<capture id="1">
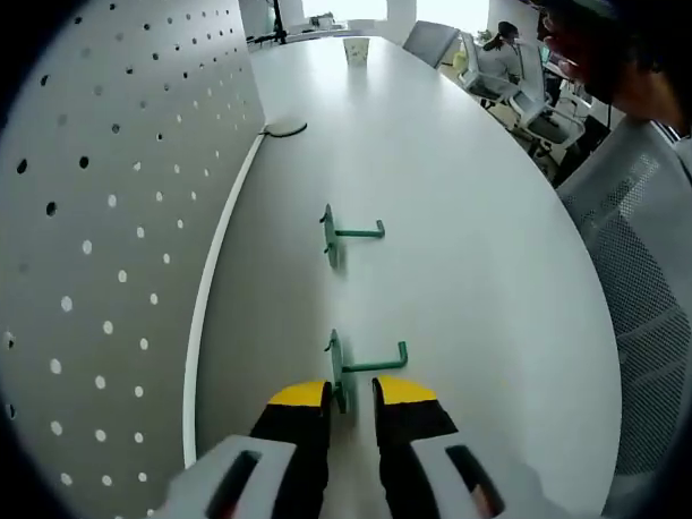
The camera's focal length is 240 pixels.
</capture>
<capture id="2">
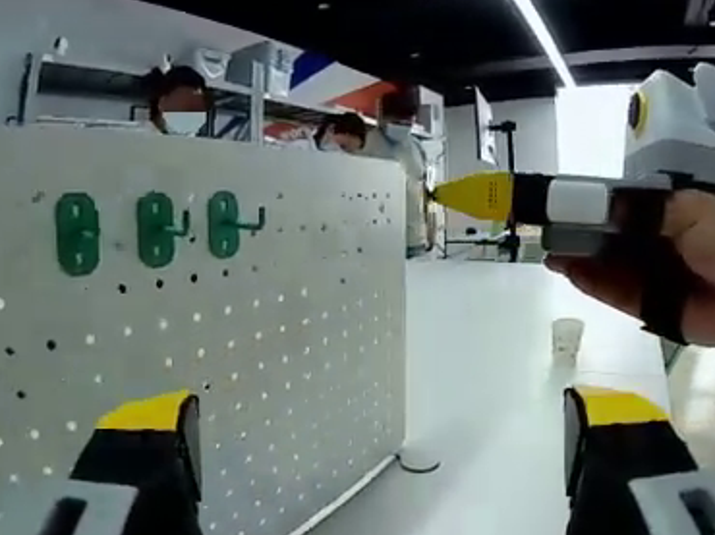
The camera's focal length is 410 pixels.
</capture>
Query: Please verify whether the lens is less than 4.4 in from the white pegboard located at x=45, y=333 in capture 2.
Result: no
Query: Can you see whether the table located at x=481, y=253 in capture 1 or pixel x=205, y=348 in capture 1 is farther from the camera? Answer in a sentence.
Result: The table located at x=481, y=253 in capture 1, it's more distant.
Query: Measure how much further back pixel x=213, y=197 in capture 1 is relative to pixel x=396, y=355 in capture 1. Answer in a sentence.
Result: Pixel x=213, y=197 in capture 1 sits 1.6 in further back.
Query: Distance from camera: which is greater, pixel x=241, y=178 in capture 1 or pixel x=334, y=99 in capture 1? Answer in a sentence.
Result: Pixel x=334, y=99 in capture 1 is farther.
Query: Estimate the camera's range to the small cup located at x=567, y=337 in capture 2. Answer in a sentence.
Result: The depth is 28.1 in.
